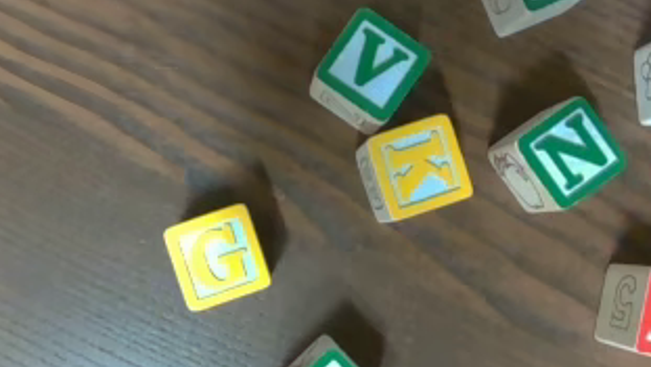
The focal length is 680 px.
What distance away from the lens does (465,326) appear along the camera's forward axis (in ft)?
0.874

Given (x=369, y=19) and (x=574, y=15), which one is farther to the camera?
(x=574, y=15)

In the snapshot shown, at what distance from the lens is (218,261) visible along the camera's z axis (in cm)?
22.9

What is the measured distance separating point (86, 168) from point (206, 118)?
0.165 ft

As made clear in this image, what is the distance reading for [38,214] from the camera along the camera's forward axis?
253mm

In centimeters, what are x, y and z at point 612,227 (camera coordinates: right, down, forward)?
(11.0, 1.7, 27.5)

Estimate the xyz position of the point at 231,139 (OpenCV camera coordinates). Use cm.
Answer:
(-3.7, -1.7, 26.3)

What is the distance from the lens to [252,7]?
268 mm

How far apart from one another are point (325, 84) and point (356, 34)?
2.0 cm

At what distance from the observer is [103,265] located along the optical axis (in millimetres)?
254

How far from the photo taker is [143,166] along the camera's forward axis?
259mm

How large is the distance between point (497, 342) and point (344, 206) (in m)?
0.079

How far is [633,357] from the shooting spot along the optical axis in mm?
272

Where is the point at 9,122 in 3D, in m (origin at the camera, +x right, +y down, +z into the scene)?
(-0.123, -0.024, 0.255)

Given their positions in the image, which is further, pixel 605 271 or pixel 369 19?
pixel 605 271

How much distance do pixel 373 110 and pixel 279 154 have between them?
0.045 metres

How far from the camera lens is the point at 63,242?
0.832 ft

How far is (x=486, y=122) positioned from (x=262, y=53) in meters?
0.091

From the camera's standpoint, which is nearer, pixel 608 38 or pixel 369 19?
pixel 369 19

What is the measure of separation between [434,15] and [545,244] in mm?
99

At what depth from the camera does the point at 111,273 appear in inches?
10.02
